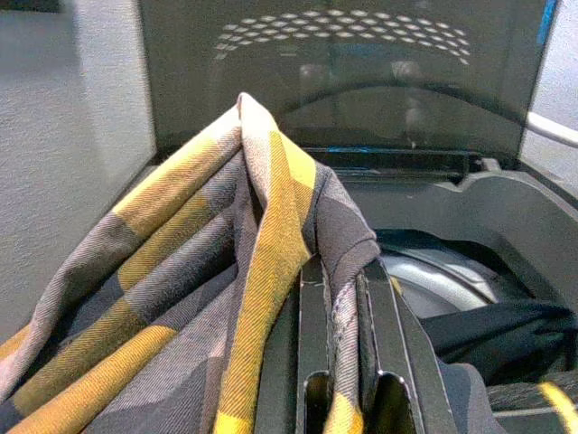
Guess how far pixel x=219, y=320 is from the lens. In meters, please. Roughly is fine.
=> Somewhere near 0.09 m.
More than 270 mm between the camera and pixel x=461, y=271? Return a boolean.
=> true
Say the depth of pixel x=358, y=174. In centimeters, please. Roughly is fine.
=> I'd estimate 43 cm.
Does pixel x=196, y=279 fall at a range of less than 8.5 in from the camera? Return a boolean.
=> true
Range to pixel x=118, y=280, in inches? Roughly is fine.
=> Looks like 4 in.
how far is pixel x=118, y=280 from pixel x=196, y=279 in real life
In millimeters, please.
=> I get 20 mm.
